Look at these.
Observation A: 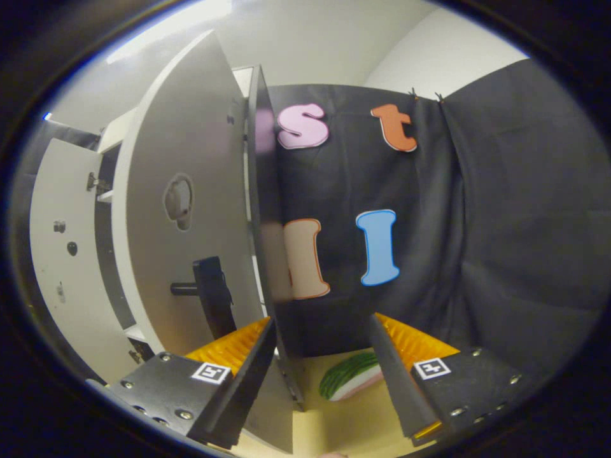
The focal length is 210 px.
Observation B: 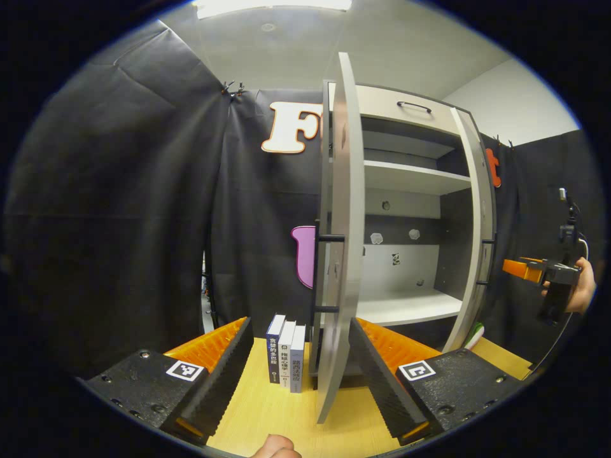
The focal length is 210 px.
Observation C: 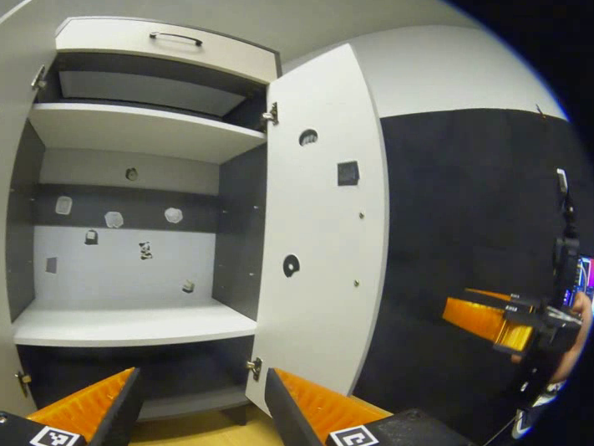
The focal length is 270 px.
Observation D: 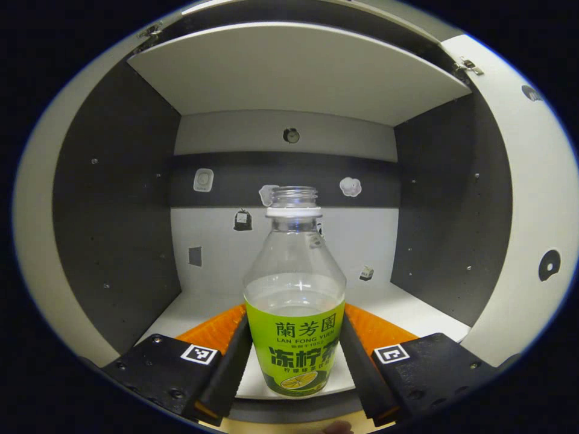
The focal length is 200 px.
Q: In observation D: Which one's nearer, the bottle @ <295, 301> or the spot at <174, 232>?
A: the bottle @ <295, 301>
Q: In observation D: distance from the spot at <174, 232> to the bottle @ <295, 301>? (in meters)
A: 0.309 meters
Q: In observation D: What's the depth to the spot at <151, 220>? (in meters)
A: 0.245 meters
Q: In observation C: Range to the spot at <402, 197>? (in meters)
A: 1.125 meters
